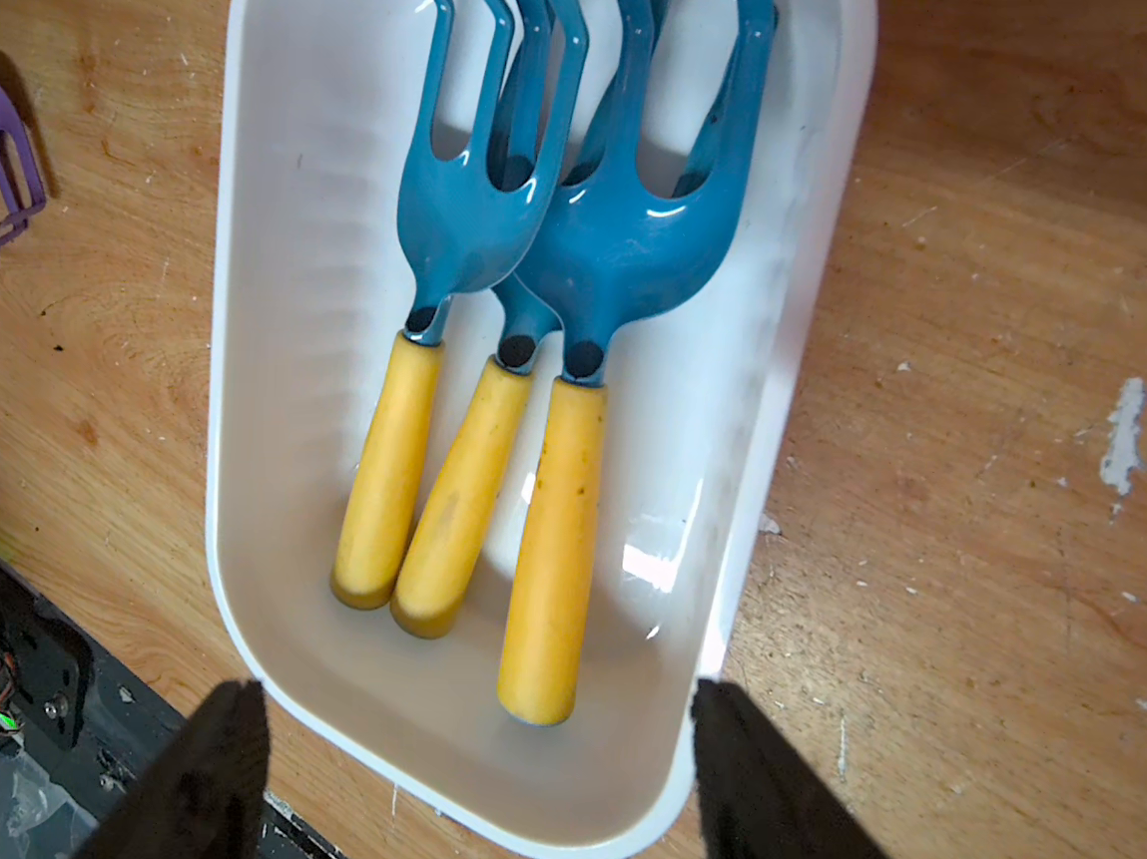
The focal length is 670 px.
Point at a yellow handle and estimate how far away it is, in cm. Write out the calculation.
Pixel: (561, 521)
Edge pixels: (531, 722), (581, 386)
Span in the image = sqrt((581 - 531)**2 + (722 - 386)**2) = 340 px
True span ~ 9.9 cm
Distance = focal length * true span / span in the image = 670 * 9.9 / 340 = 19.5 cm
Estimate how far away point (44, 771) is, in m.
0.43
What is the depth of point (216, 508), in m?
0.22
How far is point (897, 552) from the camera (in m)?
0.20
